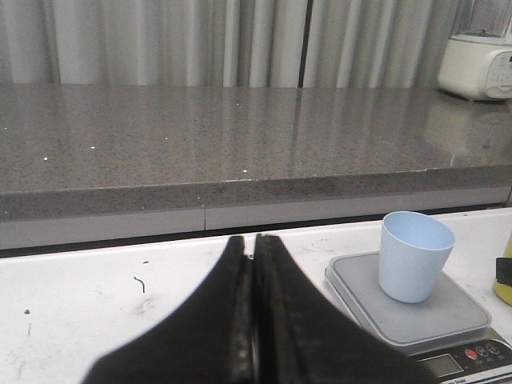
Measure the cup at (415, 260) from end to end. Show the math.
Physical size ≈ 10.1 cm
Edge pixels: (411, 303), (420, 214)
Size in the image = √((420 − 411)² + (303 − 214)²) = 89 px
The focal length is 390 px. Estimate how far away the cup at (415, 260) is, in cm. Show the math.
Distance from the camera = focal length × physical size / size in the image = 390 × 10.1 / 89 = 44.3 cm
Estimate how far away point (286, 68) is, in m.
1.197
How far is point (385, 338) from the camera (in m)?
0.401
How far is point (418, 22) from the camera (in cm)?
123.2
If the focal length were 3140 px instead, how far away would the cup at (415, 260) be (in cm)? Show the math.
Distance from the camera = focal length × physical size / size in the image = 3140 × 10.1 / 89 = 356.3 cm
